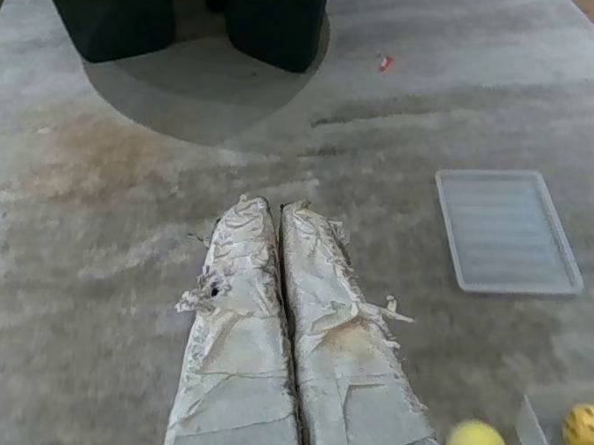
How long would a straight line from the yellow die at pixel <591, 431> to the flat ribbed translucent panel at pixel <506, 230> be?
A: 15 inches
B: 10 inches
C: 7 inches
A
Give me the width of the flat ribbed translucent panel at pixel <506, 230>, please.
A: 2 inches
B: 4 inches
C: 1 inch
D: 7 inches
D
Check which of the flat ribbed translucent panel at pixel <506, 230> and the yellow die at pixel <591, 431> is farther from the camera.
A: the flat ribbed translucent panel
B: the yellow die
A
